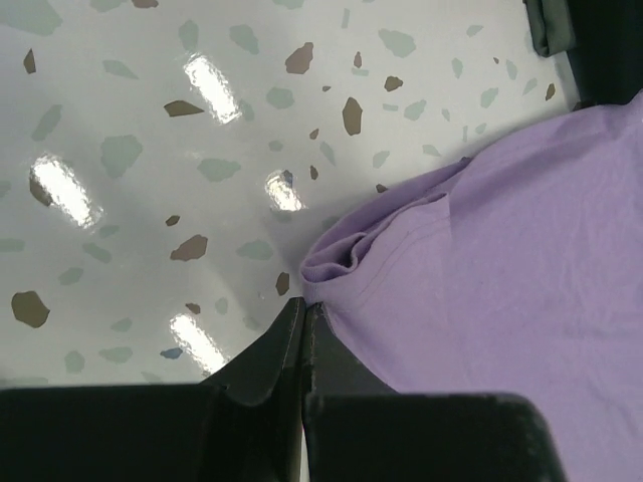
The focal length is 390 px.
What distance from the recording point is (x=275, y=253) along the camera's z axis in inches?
8.88

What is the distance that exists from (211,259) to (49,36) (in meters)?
0.12

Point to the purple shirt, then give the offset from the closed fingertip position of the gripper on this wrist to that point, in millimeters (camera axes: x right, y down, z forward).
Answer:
(502, 261), offset (133, -12, 129)

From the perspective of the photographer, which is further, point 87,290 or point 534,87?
point 534,87

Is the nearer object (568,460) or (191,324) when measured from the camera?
(191,324)

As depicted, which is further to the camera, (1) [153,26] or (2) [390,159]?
(2) [390,159]

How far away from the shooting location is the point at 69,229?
188 millimetres

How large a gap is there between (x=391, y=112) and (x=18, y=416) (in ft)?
0.77

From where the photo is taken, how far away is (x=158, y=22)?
0.19 meters

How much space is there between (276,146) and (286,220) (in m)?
0.04

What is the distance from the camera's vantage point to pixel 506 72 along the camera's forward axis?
10.22 inches

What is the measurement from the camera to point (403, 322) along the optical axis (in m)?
0.24

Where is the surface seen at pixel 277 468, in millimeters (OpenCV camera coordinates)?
(-8, 37, 65)

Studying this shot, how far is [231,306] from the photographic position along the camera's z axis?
0.22 metres

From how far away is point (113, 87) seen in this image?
7.28 inches

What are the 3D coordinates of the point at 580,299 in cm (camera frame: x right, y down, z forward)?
(20.4, 4.5, 31.3)

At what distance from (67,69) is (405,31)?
0.18 m

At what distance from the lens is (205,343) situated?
0.722 feet
